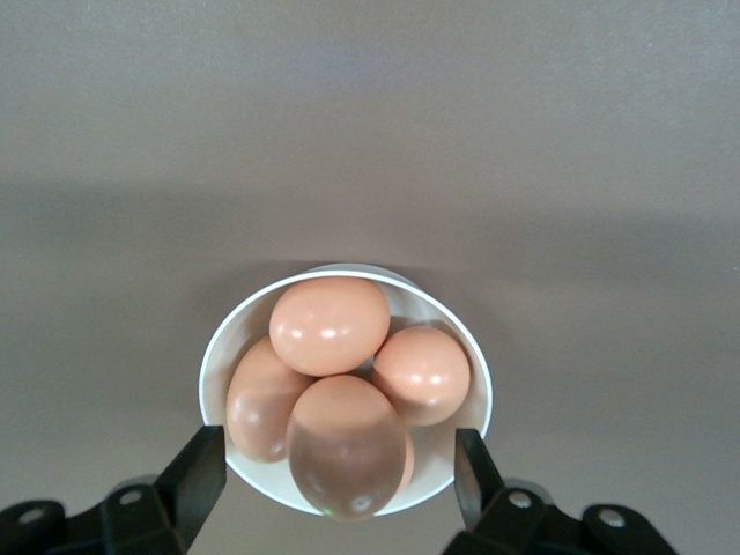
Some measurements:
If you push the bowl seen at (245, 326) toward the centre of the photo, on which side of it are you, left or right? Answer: Left
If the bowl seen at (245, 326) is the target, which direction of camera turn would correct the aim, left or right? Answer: Left
